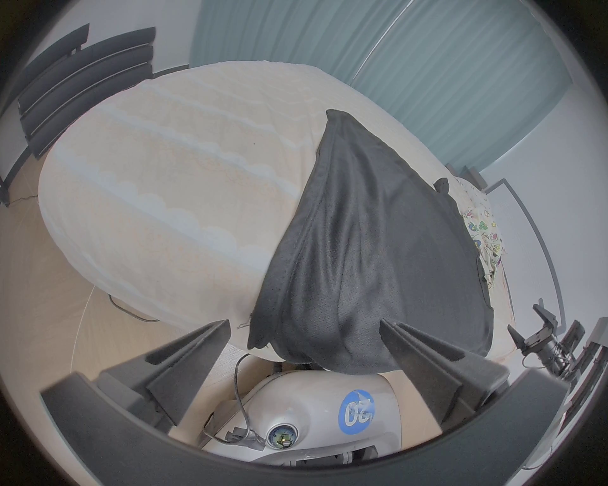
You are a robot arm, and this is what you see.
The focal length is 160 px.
1. how much deeper in the frame is the point at 417,111 than the point at 189,164
Use centimeters. Return JSON.
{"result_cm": 92.9}
2. Distance of the point at 426,137 from the lens (centimeters)? Return JSON.
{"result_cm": 120.7}
3. which is deeper the point at 422,113 or the point at 308,115
Return JSON.
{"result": "point at 422,113"}
4. what depth is the point at 380,131 at
Use centimeters. Return JSON.
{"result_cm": 42.7}
